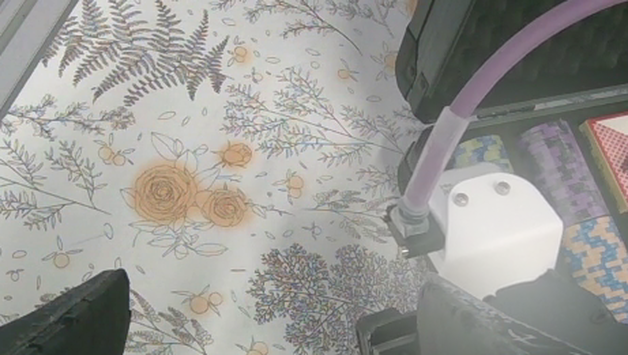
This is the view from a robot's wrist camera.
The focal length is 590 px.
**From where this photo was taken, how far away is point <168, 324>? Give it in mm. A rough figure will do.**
349

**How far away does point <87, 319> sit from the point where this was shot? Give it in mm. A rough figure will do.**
111

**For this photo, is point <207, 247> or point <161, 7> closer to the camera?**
point <207, 247>

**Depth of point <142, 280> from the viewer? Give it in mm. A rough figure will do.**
356

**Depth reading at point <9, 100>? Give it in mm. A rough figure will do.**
390

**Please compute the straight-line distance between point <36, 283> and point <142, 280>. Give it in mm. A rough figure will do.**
63

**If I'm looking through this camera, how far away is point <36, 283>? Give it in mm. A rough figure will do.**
342

